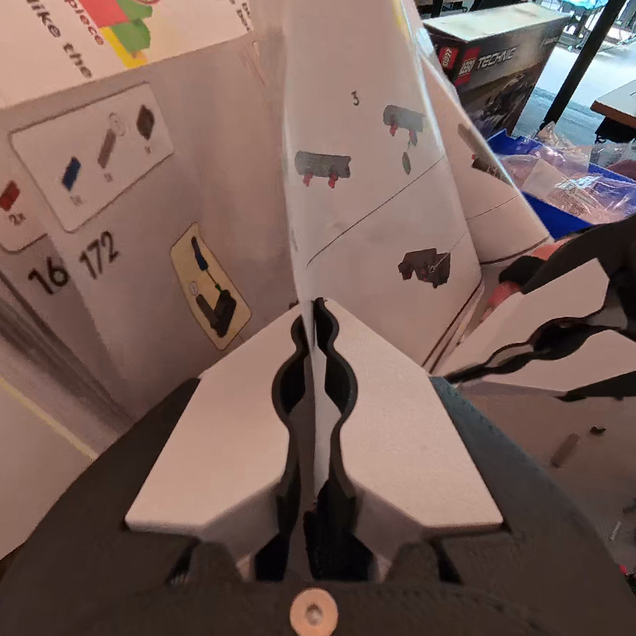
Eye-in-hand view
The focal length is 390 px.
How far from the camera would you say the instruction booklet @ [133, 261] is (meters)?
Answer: Somewhere near 0.114m.
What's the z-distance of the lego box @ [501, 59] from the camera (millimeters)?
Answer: Depth: 566mm.
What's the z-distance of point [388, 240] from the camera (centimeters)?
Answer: 18.8cm, roughly.
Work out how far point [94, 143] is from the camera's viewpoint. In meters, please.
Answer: About 0.104m.
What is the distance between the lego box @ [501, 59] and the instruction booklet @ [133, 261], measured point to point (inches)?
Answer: Estimated: 25.3in.
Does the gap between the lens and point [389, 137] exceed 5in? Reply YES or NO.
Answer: YES
